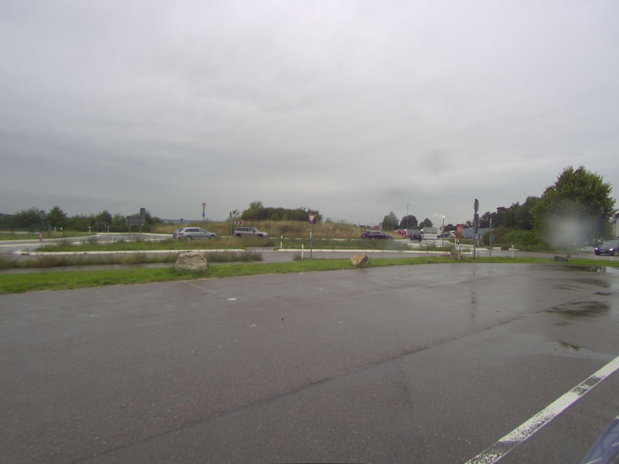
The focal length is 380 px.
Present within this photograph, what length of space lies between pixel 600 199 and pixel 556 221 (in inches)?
102

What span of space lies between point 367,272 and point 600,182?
58.4 ft

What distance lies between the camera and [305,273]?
436 inches

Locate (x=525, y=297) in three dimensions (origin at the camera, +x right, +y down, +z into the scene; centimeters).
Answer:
(469, 137, 825)

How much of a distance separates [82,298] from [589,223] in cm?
2592

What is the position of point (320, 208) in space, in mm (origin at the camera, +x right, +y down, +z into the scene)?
(2016, -4255, 73557)

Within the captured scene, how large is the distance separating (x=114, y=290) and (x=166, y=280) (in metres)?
1.67

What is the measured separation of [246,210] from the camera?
69.8m

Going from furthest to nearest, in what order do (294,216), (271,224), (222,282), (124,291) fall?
(294,216) → (271,224) → (222,282) → (124,291)

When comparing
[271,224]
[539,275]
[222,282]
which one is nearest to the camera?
[222,282]

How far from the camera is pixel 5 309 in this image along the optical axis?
625 cm

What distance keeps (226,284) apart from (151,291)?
5.44ft

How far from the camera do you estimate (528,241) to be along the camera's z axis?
158 ft

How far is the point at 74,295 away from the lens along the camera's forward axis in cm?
742

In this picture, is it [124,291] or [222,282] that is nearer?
[124,291]

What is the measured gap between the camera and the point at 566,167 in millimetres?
23305

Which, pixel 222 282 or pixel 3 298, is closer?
pixel 3 298

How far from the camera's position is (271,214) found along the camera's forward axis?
67.5m

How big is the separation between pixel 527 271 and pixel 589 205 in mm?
12037

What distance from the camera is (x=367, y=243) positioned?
39.4 meters

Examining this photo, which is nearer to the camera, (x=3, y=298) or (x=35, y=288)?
(x=3, y=298)

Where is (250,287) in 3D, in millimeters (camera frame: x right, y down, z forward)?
(-1349, 1207, 8759)

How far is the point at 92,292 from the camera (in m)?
7.73
